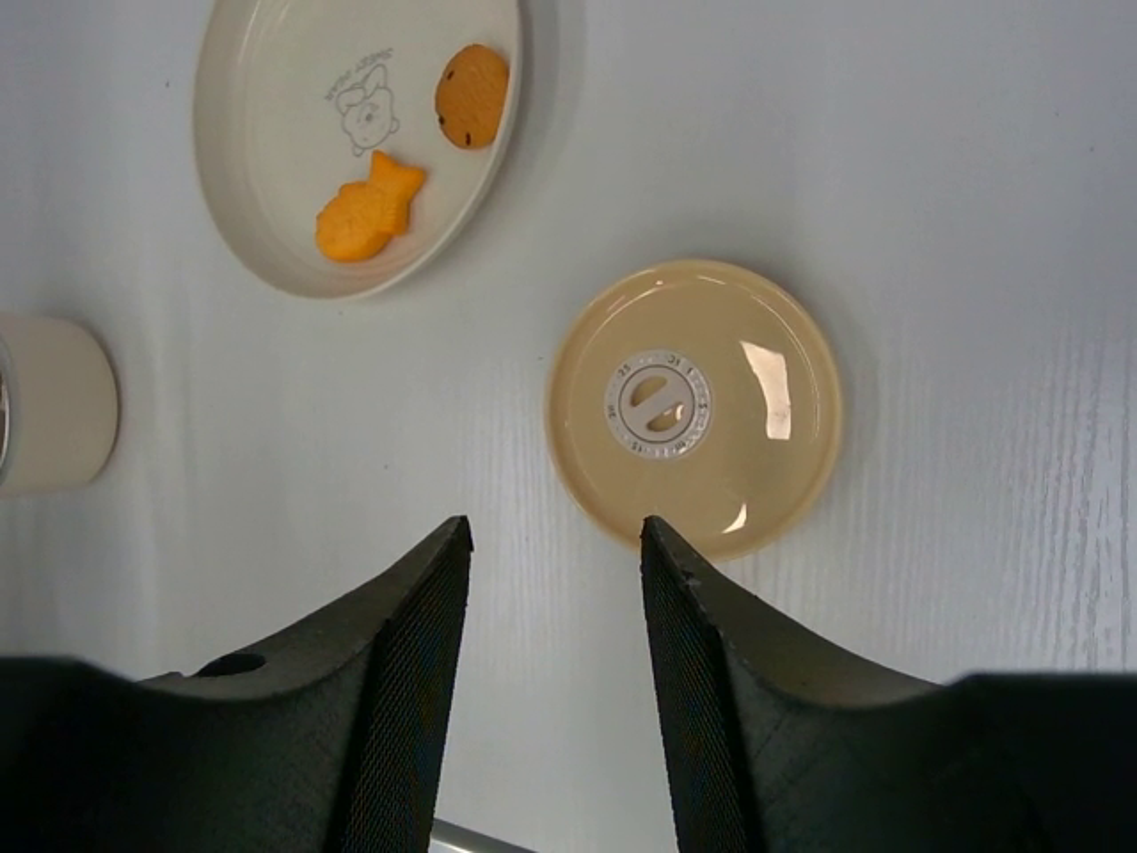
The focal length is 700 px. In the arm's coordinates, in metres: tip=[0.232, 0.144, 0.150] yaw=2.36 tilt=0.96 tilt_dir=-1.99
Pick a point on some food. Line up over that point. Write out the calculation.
Food: pixel (475, 79)
Spot straight below the gripper: (708, 486)
Offset right in the image ~ -0.102 m
Offset up in the image ~ 0.174 m
Image right, in the arm's axes = (cos(yaw), sin(yaw)) = (cos(2.36), sin(2.36)) = (-0.710, 0.704)
Image up, in the arm's axes = (-sin(yaw), cos(yaw)) = (-0.704, -0.710)
Move = offset right * image right + offset up * image up = -0.102 * (-0.710, 0.704) + 0.174 * (-0.704, -0.710) = (-0.050, -0.195) m
New position = tip + move = (0.232, 0.144) + (-0.050, -0.195) = (0.182, -0.051) m
Distance to move = sqrt((-0.050)**2 + (-0.195)**2) = 0.201 m
Already lined up (within 0.02 m)? 0.201 >= 0.02, so no
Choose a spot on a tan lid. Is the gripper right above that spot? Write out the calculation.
Tan lid: pixel (693, 413)
Spot straight below the gripper: (708, 486)
Offset right in the image ~ -0.006 m
Offset up in the image ~ 0.028 m
Image right, in the arm's axes = (cos(yaw), sin(yaw)) = (cos(2.36), sin(2.36)) = (-0.710, 0.704)
Image up, in the arm's axes = (-sin(yaw), cos(yaw)) = (-0.704, -0.710)
Move = offset right * image right + offset up * image up = -0.006 * (-0.710, 0.704) + 0.028 * (-0.704, -0.710) = (-0.015, -0.024) m
New position = tip + move = (0.232, 0.144) + (-0.015, -0.024) = (0.217, 0.120) m
Distance to move = sqrt((-0.015)**2 + (-0.024)**2) = 0.028 m
Lined up (within 0.02 m)? 0.028 >= 0.02, so no
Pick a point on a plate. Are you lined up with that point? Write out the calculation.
Plate: pixel (310, 84)
Spot straight below the gripper: (708, 486)
Offset right in the image ~ -0.207 m
Offset up in the image ~ 0.197 m
Image right, in the arm's axes = (cos(yaw), sin(yaw)) = (cos(2.36), sin(2.36)) = (-0.710, 0.704)
Image up, in the arm's axes = (-sin(yaw), cos(yaw)) = (-0.704, -0.710)
Move = offset right * image right + offset up * image up = -0.207 * (-0.710, 0.704) + 0.197 * (-0.704, -0.710) = (0.008, -0.286) m
New position = tip + move = (0.232, 0.144) + (0.008, -0.286) = (0.240, -0.142) m
Distance to move = sqrt(0.008**2 + (-0.286)**2) = 0.286 m
Lined up (within 0.02 m)? 0.286 >= 0.02, so no
